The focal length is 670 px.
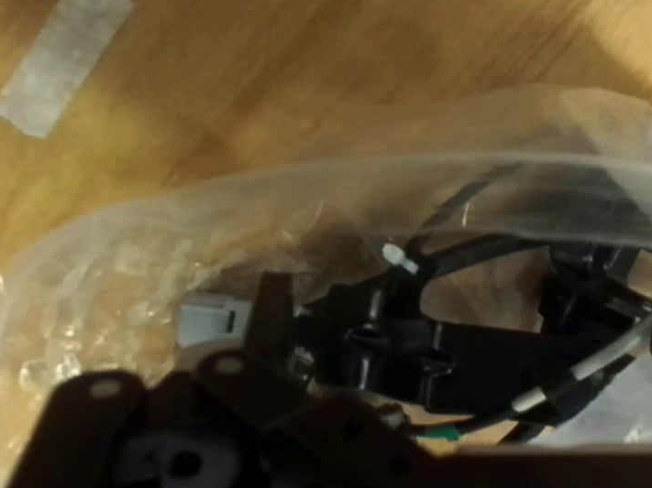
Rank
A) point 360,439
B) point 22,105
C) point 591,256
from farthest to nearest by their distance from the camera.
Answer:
point 591,256 → point 22,105 → point 360,439

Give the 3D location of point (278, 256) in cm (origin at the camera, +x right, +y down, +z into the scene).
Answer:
(-1.5, 0.4, 21.1)

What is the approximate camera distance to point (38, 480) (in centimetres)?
8.8

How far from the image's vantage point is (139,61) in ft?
0.55

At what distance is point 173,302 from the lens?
20.8 cm

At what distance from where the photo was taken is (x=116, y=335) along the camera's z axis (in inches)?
8.28

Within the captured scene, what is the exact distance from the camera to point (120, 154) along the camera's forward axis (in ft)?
0.59

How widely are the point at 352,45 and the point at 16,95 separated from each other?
0.275ft

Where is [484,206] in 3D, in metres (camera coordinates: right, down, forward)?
(0.051, -0.012, 0.213)

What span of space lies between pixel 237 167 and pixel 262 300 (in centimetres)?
6.1

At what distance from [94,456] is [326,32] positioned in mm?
121

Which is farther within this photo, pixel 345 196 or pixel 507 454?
pixel 345 196

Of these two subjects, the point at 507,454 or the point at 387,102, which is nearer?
the point at 507,454

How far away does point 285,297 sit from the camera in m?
0.14

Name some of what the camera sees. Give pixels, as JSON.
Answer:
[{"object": "black cables", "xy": [481, 251]}]

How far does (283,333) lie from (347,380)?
0.07 metres

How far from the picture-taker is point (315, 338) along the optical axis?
19.5cm

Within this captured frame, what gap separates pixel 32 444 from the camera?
9.5 cm
